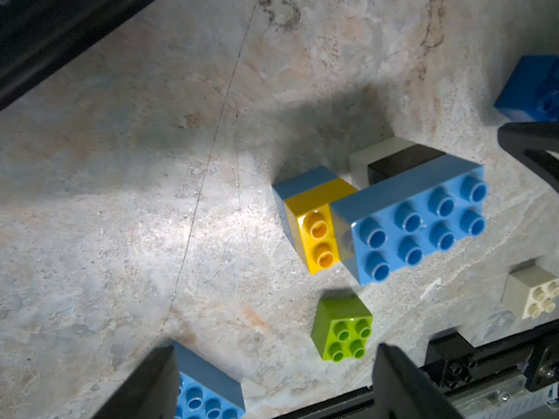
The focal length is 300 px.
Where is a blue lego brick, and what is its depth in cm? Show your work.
Pixel: (403, 219)
Opposite edges: (338, 250), (485, 184)
Size in pixels = √((485 − 338)² + (250 − 184)²) = 161 px
Physical size ≈ 6.7 cm
Depth = focal length × physical size ÷ size in pixels = 300 × 6.7 ÷ 161 = 12.5 cm
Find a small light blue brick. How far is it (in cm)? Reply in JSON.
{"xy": [210, 400], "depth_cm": 17.8}
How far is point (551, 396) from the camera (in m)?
0.35
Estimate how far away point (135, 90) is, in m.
0.13
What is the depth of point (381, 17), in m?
0.15
